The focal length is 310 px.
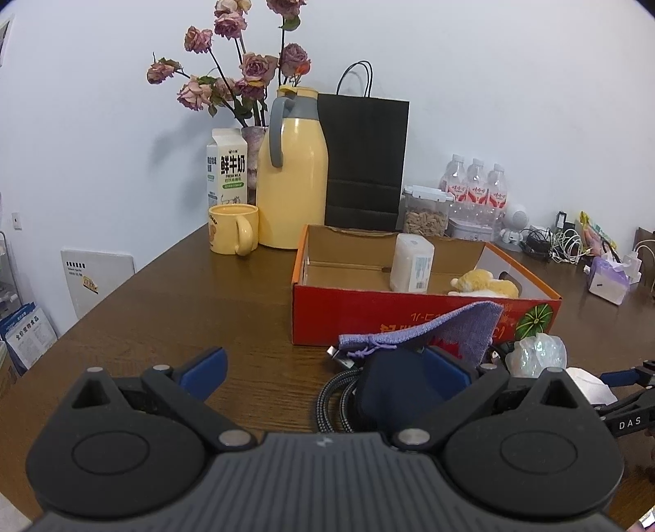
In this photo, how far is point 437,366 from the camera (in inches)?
4.86

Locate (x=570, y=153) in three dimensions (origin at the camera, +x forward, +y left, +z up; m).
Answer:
(0.688, -0.779, 0.383)

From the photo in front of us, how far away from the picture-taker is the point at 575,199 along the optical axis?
2.438 feet

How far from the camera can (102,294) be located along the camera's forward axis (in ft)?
3.159

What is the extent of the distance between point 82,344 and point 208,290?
19.8 cm

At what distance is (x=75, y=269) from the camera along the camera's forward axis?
0.930m

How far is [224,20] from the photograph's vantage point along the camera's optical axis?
405 millimetres

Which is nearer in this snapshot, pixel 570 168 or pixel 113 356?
pixel 113 356

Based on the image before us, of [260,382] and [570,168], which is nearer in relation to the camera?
[260,382]

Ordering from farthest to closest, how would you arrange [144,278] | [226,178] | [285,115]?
[226,178] → [285,115] → [144,278]

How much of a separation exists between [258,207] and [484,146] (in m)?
0.632

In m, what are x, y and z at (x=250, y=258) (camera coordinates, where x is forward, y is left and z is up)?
(0.537, 0.136, 0.027)

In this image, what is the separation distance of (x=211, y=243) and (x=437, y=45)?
2.506 feet

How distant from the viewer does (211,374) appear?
119 millimetres

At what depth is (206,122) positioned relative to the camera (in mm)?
735

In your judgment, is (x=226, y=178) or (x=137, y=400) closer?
(x=137, y=400)

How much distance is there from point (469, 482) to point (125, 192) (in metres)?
1.076

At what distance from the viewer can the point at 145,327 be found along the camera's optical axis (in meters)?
0.317

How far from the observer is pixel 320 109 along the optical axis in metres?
0.631

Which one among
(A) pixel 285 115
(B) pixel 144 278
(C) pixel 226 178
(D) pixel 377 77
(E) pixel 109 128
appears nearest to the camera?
(B) pixel 144 278

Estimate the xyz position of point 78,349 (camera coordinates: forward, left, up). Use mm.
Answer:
(257, 282, -87)

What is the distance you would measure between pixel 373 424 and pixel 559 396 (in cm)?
14.3

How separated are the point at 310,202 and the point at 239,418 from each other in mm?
436
